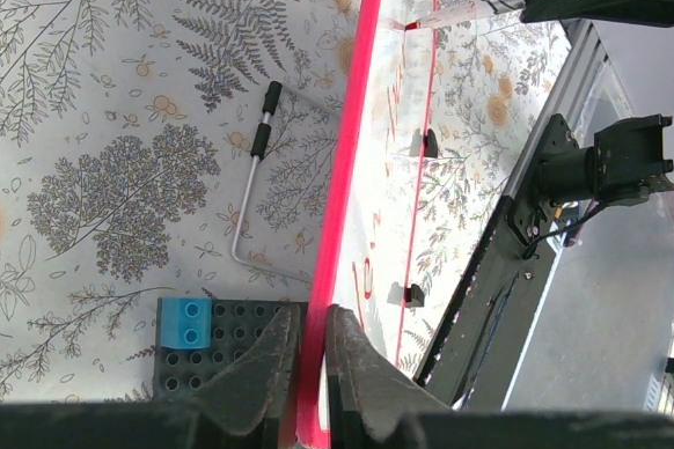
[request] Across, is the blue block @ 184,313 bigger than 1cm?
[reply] yes
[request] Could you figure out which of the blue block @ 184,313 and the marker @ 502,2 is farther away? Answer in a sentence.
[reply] The blue block sits farther back.
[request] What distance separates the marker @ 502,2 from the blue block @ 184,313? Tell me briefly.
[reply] Roughly 24.8cm.
